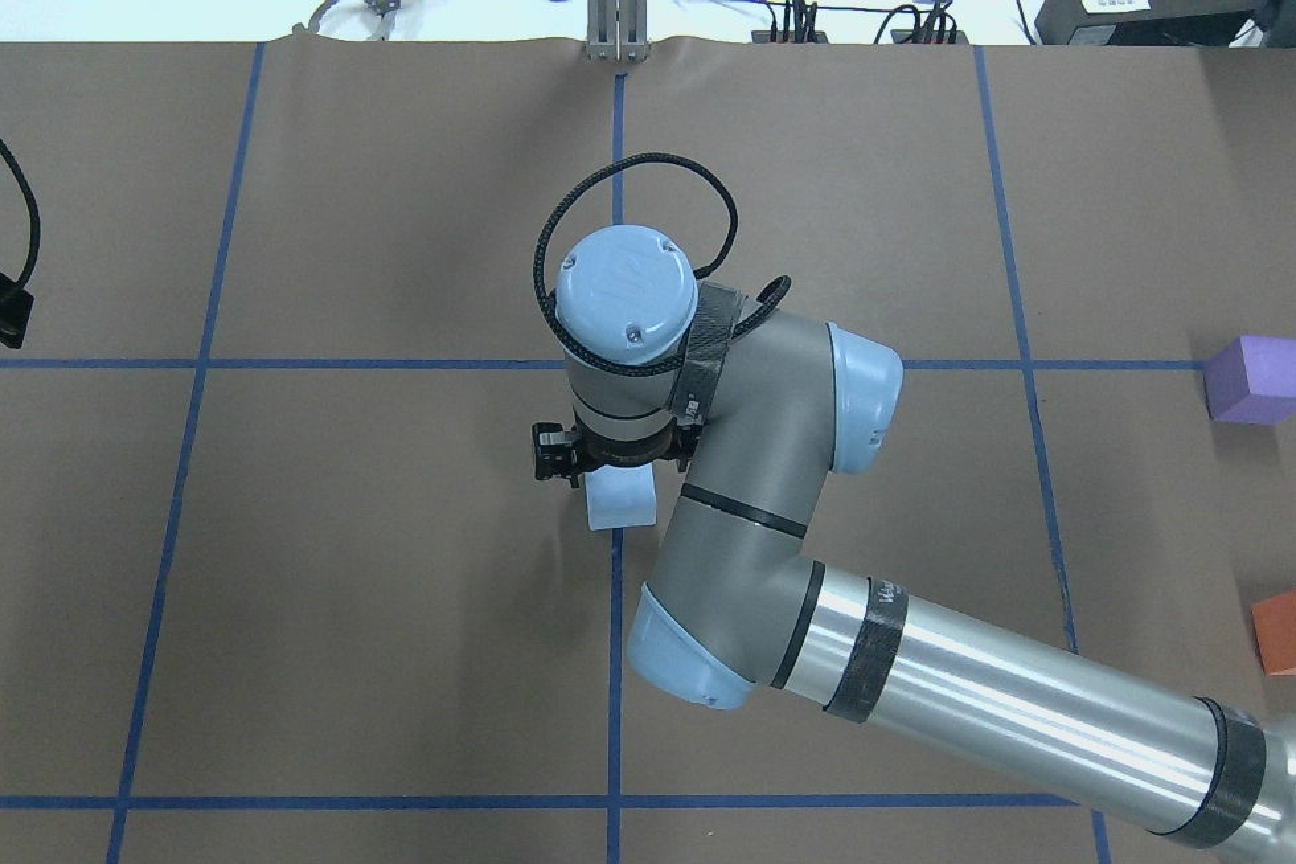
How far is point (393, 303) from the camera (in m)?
0.92
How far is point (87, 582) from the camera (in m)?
0.82
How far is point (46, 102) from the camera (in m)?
1.00
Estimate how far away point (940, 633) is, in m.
0.49
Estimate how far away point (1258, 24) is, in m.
1.18
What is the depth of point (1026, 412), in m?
0.89
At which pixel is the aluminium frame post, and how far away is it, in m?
(616, 29), 0.992 m
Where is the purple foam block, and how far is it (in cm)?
(1259, 381), 83.3 cm
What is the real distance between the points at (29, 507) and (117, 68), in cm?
51.6
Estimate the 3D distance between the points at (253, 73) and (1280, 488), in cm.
113.2
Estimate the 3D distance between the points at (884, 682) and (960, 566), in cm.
38.4
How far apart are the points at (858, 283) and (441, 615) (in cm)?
52.2
